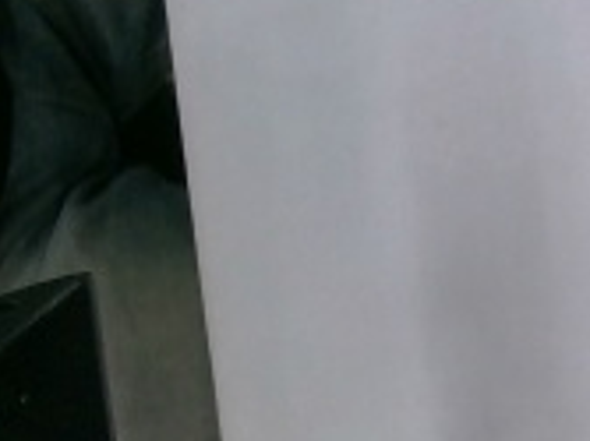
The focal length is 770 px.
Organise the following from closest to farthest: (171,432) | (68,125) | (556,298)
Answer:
(556,298), (171,432), (68,125)

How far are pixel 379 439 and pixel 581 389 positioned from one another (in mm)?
58

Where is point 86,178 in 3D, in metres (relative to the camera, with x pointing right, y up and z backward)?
(-0.101, 0.020, -0.399)

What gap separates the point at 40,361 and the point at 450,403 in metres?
0.151

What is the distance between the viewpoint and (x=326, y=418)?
8.65 inches

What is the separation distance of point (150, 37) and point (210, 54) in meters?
0.212

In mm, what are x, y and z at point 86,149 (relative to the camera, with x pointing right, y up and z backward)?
(-101, 35, -403)

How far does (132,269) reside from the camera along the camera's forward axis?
350mm

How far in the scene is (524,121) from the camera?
0.702 feet

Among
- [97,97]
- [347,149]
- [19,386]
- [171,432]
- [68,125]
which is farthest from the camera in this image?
[97,97]

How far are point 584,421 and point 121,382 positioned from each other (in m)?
0.196

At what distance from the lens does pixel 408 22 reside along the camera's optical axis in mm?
226

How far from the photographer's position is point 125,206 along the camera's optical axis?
0.382 m

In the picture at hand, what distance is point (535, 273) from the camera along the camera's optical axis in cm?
20.9

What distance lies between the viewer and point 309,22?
0.234 metres

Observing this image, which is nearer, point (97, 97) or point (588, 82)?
point (588, 82)

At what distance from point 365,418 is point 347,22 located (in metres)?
0.116

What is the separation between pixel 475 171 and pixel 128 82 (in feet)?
0.924

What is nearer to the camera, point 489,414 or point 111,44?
point 489,414

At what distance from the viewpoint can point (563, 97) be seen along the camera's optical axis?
212mm

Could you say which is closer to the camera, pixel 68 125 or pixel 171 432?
pixel 171 432

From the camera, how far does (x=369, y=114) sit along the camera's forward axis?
0.226 m

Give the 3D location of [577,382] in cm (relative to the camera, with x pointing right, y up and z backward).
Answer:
(7.8, -4.5, -20.2)
